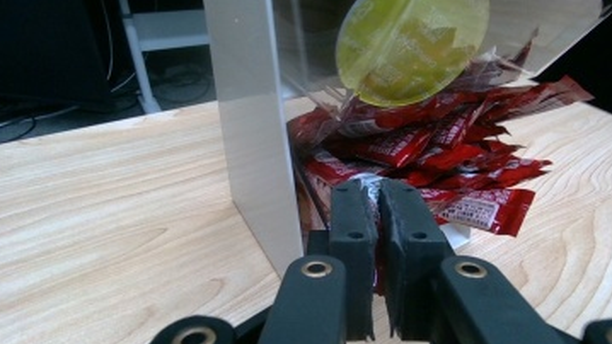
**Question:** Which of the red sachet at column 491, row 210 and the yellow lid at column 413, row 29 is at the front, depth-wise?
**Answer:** The yellow lid is in front.

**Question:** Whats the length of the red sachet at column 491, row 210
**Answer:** around 3.6 cm

